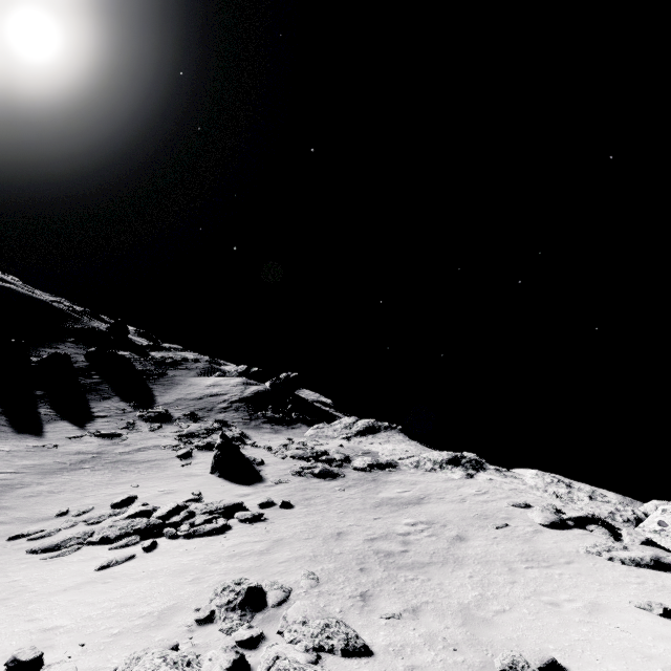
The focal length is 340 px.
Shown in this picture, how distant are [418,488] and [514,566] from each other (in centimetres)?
883

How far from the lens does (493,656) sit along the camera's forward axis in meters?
6.05

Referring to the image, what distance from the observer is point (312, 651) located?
571 cm

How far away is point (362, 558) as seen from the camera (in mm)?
9922

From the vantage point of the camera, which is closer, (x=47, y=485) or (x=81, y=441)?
(x=47, y=485)

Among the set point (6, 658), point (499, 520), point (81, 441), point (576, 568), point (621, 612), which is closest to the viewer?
point (6, 658)

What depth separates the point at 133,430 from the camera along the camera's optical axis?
1112 inches

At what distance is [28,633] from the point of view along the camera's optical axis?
6758 mm

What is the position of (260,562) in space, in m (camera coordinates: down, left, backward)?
(6.45, 2.13, -9.53)

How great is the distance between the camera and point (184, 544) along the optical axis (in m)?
11.2

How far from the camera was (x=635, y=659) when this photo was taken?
6.01 metres

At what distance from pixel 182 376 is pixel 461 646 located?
44541mm

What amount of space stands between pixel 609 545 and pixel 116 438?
3023 cm

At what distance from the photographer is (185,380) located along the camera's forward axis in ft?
143

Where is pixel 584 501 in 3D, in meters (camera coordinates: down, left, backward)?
(8.58, -12.85, -17.31)

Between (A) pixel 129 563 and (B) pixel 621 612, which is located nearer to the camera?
(B) pixel 621 612

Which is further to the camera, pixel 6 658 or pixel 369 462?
pixel 369 462

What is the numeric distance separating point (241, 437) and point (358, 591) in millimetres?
22065

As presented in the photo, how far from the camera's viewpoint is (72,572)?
9469 millimetres

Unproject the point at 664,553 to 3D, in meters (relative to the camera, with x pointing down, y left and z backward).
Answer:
(6.84, -10.33, -10.55)

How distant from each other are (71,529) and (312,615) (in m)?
11.9

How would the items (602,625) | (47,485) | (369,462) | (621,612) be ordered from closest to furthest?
1. (602,625)
2. (621,612)
3. (47,485)
4. (369,462)

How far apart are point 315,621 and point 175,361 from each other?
4963cm
